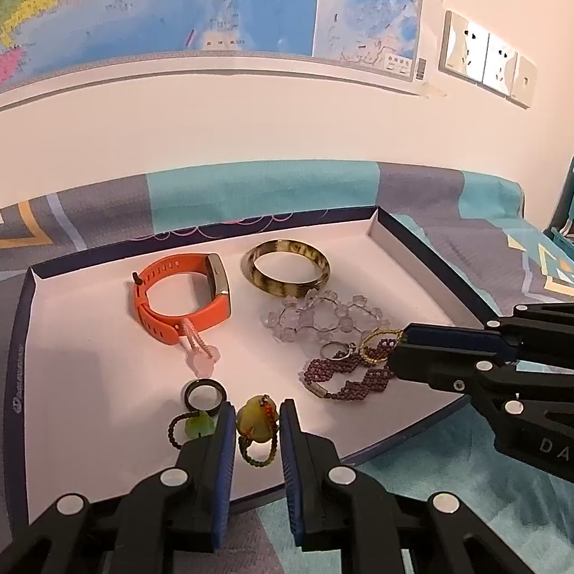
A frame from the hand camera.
the orange watch distance from lens: 190 mm
width of the orange watch in scene: 59 mm
